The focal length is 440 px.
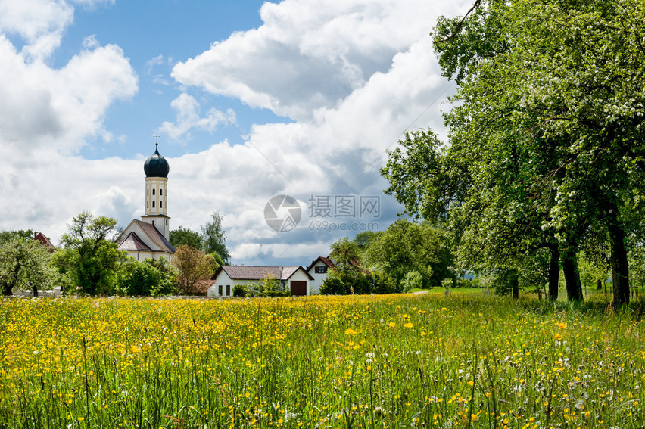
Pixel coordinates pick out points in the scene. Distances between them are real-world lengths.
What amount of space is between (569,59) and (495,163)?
4.00 meters

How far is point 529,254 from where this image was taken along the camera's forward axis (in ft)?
57.4

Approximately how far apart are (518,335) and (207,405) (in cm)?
611

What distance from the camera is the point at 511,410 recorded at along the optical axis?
11.3ft

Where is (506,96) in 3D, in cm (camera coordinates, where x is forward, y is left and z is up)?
(1545, -646, 415)

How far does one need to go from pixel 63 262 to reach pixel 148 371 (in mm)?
65124

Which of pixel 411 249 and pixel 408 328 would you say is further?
pixel 411 249

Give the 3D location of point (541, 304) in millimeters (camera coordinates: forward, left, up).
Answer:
(14149, -7055, -2900)

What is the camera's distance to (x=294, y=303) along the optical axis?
1536 cm

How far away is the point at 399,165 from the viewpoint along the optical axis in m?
24.5

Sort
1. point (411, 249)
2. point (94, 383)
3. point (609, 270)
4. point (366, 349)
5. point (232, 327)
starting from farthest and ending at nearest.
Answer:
point (411, 249) > point (609, 270) > point (232, 327) > point (366, 349) > point (94, 383)

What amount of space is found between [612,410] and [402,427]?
1861 mm

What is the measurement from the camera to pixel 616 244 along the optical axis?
15686mm

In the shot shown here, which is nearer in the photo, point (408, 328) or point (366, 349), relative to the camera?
point (366, 349)

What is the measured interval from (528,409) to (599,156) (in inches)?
429

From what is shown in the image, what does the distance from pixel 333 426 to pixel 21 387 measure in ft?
11.7

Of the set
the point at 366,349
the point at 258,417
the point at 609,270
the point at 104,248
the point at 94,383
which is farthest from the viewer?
the point at 104,248

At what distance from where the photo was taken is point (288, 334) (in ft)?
26.5

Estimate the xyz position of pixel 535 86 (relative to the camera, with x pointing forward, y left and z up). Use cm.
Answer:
(1357, -658, 395)

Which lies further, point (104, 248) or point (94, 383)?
point (104, 248)

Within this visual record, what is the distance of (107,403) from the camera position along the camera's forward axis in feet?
14.0

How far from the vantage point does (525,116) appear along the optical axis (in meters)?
13.9

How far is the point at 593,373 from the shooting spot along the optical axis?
4.88 metres
